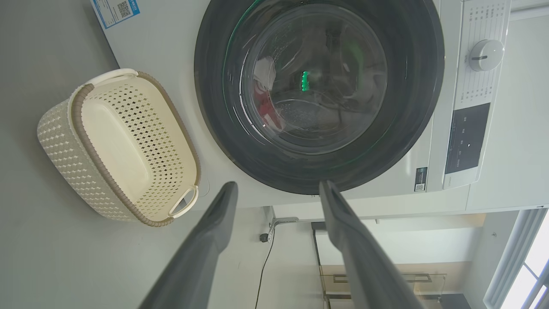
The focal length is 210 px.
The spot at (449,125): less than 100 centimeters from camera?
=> Yes.
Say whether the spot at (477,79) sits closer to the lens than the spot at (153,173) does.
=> Yes.
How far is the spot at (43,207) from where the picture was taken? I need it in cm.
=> Roughly 32.1 centimeters from the viewpoint.
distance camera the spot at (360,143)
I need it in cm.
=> I'd say 43.8 centimeters.
